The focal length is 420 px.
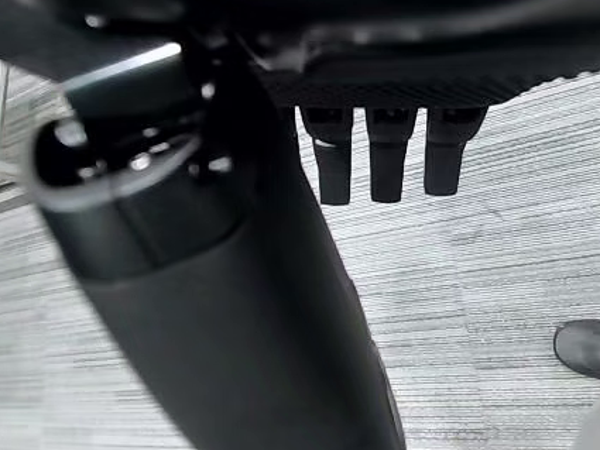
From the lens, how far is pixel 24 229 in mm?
1294

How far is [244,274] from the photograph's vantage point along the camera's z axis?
0.062 metres

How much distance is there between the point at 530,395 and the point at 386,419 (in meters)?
0.560

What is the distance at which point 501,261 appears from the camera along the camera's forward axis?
573 mm

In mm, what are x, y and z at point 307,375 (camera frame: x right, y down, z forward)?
(1, 25, 72)

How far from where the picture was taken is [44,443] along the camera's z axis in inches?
43.39

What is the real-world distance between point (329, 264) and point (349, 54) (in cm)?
3.5

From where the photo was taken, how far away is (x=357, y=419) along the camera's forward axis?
0.082m

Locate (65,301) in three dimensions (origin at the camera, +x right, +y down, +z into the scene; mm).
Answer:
(-572, 185, 1131)

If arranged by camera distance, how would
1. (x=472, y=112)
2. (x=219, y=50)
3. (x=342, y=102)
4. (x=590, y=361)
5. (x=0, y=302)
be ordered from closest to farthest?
(x=219, y=50), (x=342, y=102), (x=472, y=112), (x=590, y=361), (x=0, y=302)

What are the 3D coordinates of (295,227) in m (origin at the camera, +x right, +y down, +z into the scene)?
(-0.001, 0.000, 0.065)

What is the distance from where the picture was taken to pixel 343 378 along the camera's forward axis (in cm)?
7.7

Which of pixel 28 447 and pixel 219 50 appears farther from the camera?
pixel 28 447

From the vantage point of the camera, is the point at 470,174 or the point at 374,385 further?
the point at 470,174

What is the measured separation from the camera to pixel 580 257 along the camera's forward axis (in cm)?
52.1

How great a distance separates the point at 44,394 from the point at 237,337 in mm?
1284

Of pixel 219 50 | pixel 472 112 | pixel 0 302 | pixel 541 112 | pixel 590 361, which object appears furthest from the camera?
pixel 0 302

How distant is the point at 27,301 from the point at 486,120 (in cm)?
123.7

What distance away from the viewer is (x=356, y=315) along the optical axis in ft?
0.263

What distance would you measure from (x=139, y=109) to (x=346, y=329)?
1.91 inches

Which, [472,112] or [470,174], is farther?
[470,174]

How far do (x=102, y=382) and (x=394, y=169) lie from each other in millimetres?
1036

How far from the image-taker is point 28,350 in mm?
1199
